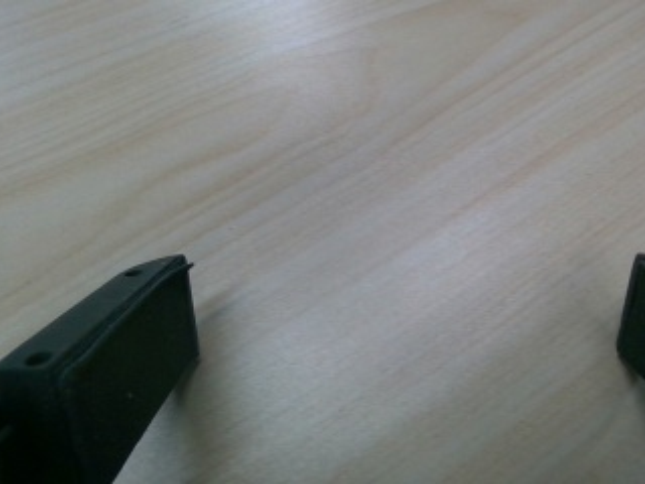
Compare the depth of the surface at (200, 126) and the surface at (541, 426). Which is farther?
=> the surface at (200, 126)
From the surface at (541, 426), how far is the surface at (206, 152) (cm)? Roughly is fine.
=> 11 centimetres
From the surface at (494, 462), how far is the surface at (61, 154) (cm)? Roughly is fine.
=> 14 centimetres
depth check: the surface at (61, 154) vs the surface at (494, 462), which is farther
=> the surface at (61, 154)
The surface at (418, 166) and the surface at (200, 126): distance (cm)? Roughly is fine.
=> 6 centimetres
